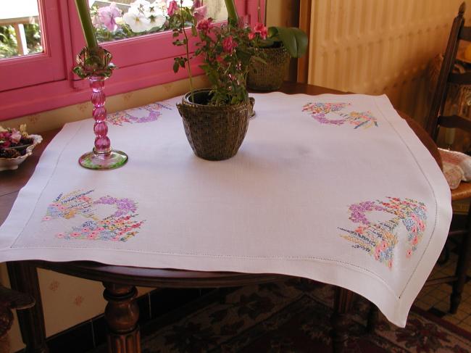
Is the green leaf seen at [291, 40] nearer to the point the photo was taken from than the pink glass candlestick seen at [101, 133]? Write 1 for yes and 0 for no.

0

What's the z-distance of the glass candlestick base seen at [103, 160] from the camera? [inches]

about 67.0 inches

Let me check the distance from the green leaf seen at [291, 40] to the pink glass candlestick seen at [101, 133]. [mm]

about 589 millimeters

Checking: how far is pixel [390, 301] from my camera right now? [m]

about 1.450 meters

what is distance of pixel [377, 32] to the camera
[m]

about 2.713 meters

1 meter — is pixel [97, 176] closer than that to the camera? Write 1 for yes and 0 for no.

0

